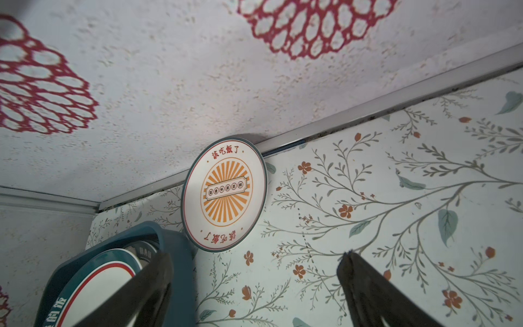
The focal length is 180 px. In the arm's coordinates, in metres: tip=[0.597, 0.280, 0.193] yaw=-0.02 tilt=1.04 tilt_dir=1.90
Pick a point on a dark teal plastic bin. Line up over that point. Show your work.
Dark teal plastic bin: pixel (175, 244)
Spot straight below the gripper: (324, 260)
Offset right in the picture ≈ -0.203 m
Offset up in the picture ≈ 0.021 m
Picture right, in the arm's axes = (cos(yaw), sin(yaw)) = (cos(-0.02), sin(-0.02)) = (1.000, -0.020)
Picture up, in the arm's axes = (-sin(yaw), cos(yaw)) = (0.020, 1.000)
Move = offset right × picture right + offset up × picture up = -0.203 × (1.000, -0.020) + 0.021 × (0.020, 1.000) = (-0.203, 0.025) m
Goal = tip + move = (0.597, 0.280) + (-0.203, 0.025) = (0.394, 0.305) m
Distance to move = √((-0.203)² + 0.025²) = 0.205 m
Already lined up (within 0.02 m)? 0.205 ≥ 0.02, so no
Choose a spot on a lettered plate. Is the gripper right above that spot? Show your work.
Lettered plate: pixel (224, 192)
Spot straight below the gripper: (324, 260)
Offset right in the picture ≈ -0.149 m
Offset up in the picture ≈ 0.098 m
Picture right, in the arm's axes = (cos(yaw), sin(yaw)) = (cos(-0.02), sin(-0.02)) = (1.000, -0.020)
Picture up, in the arm's axes = (-sin(yaw), cos(yaw)) = (0.020, 1.000)
Move = offset right × picture right + offset up × picture up = -0.149 × (1.000, -0.020) + 0.098 × (0.020, 1.000) = (-0.147, 0.101) m
Goal = tip + move = (0.597, 0.280) + (-0.147, 0.101) = (0.450, 0.381) m
Distance to move = √((-0.147)² + 0.101²) = 0.178 m
Lined up (within 0.02 m)? 0.178 ≥ 0.02, so no
